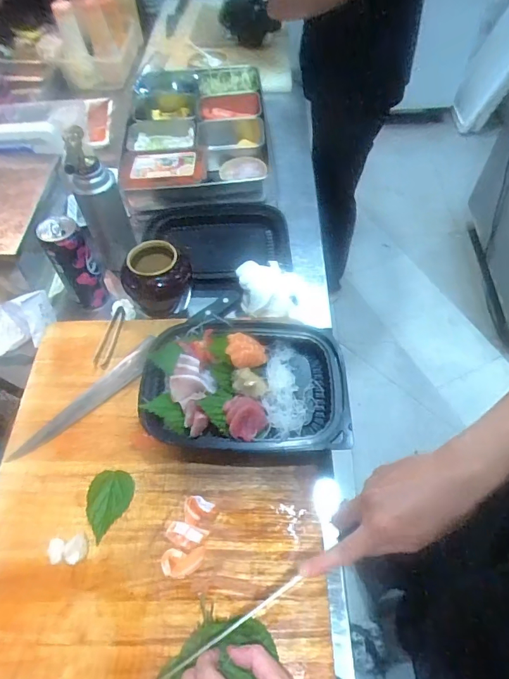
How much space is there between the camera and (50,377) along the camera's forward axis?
0.567 m

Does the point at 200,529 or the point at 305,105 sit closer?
the point at 200,529

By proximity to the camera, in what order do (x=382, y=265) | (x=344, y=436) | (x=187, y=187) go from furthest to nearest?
(x=382, y=265), (x=187, y=187), (x=344, y=436)

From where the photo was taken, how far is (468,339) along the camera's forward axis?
158.4 cm

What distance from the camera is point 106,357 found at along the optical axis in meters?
0.581

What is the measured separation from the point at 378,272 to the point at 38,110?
130.7 centimetres

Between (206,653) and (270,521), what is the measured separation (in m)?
0.133

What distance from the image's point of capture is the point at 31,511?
1.571ft

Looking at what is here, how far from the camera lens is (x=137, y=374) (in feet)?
1.869

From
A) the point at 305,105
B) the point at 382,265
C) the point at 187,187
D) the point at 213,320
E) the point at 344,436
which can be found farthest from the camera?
the point at 382,265

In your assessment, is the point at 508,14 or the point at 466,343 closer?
the point at 466,343

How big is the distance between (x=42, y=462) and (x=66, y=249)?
0.284m

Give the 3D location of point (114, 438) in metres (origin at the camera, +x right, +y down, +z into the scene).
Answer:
(-0.174, 0.123, 0.529)

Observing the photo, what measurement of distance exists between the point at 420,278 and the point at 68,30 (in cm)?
142.2

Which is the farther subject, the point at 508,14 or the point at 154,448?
the point at 508,14

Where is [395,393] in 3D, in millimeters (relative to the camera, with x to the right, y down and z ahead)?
(480, 184, 1455)

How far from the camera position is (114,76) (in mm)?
1031

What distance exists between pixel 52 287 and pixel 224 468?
0.416m

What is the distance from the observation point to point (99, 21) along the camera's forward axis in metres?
1.010

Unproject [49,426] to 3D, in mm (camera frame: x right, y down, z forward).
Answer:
(-259, 110, 538)

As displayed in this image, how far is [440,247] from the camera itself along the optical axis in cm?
188.0

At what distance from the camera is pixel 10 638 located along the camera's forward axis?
1.352ft

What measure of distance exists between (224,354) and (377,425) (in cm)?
94.1
